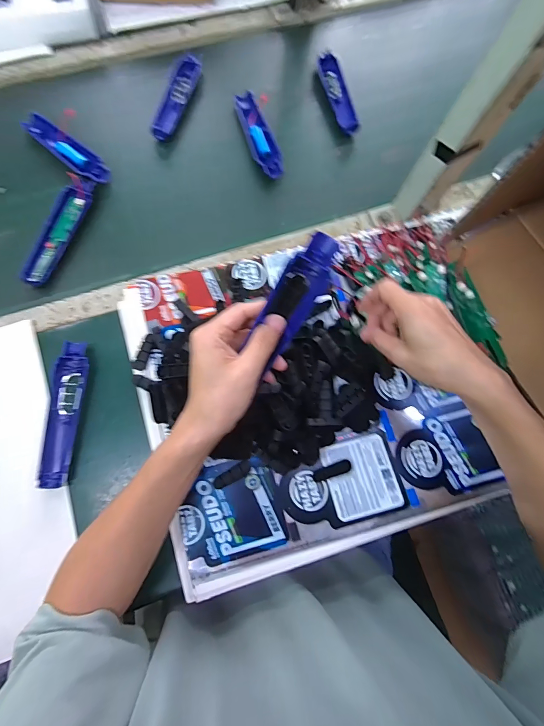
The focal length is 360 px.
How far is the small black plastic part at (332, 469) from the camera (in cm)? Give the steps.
Endpoints: (312, 478), (351, 464)
True size: about 4.9 cm
Size in pixels = sqrt((351 - 312)^2 + (478 - 464)^2) = 41 px
Distance from the camera = focal length * true size / size in pixels = 360 * 4.9 / 41 = 43.0 cm
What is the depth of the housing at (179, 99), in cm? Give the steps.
Endpoints: (195, 56), (160, 143)
True size: about 15.2 cm
Size in pixels = sqrt((195 - 160)^2 + (143 - 56)^2) = 94 px
Distance from the camera = focal length * true size / size in pixels = 360 * 15.2 / 94 = 58.2 cm
